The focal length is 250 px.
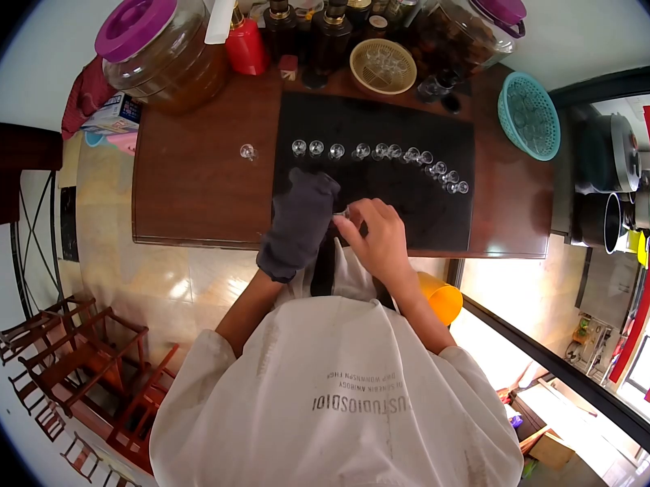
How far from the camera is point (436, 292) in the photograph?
118.9cm

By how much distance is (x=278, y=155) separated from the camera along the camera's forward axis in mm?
549

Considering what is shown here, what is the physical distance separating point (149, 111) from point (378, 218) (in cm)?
66.7

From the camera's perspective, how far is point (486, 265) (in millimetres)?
1534

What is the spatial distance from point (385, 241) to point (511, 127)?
57.3 cm

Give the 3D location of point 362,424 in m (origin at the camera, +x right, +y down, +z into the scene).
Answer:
(0.030, 0.161, 0.178)

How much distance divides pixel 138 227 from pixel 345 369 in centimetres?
63.5

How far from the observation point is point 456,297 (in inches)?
44.73

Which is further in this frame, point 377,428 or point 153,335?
point 153,335

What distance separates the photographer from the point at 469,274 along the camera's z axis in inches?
61.71

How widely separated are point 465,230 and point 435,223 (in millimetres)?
112

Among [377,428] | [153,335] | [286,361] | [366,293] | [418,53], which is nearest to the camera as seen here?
[377,428]

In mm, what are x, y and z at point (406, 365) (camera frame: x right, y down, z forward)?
(93, 142, 255)

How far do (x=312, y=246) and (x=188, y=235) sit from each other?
409mm

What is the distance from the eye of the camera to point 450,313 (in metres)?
1.16

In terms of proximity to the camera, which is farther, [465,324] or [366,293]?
[465,324]

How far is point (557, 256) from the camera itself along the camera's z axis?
4.703ft

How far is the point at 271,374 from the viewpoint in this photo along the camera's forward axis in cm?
22.6

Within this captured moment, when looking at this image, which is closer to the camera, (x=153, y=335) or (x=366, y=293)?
(x=366, y=293)

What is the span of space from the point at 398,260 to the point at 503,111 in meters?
0.60

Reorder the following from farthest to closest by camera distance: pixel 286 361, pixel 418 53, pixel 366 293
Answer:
pixel 418 53, pixel 366 293, pixel 286 361

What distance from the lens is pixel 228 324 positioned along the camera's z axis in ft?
1.13

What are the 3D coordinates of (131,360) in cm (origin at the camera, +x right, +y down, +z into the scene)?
(-135.8, 80.8, 120.7)
